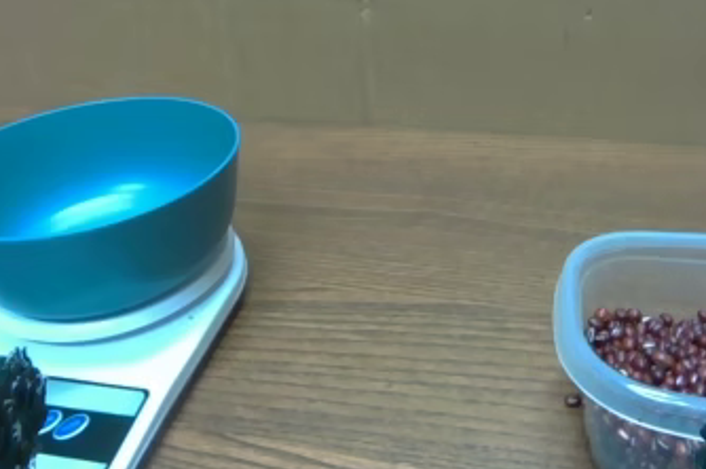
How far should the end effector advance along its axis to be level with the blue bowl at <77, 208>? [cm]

Approx. 30.9 cm.

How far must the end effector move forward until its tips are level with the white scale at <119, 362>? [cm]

Approx. 19.2 cm.

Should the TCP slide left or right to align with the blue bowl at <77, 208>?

Left.

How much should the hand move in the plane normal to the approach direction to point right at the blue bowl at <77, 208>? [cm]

19.8 cm to the left, 14.8 cm down.

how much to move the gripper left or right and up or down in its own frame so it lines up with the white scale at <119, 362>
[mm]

132 mm to the left, 169 mm down.

